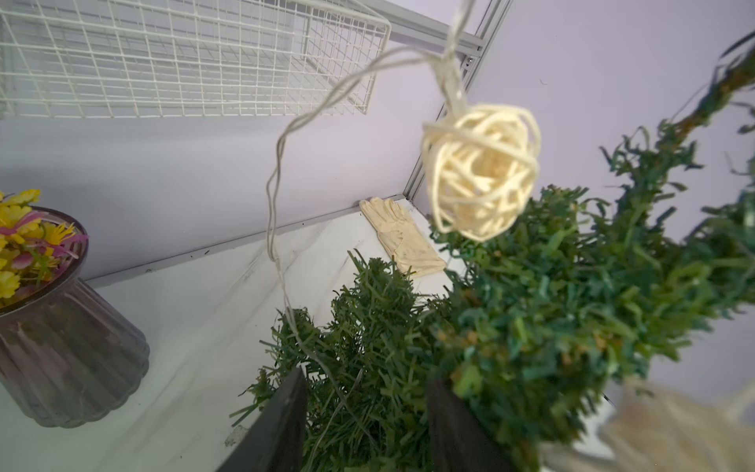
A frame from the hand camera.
Operator: Give an estimate of the overall length of the yellow glove. (Unit: cm)
Robot: 23.9 centimeters
Operator: Let me know the depth of the yellow glove. (Unit: cm)
Robot: 64.3 centimeters
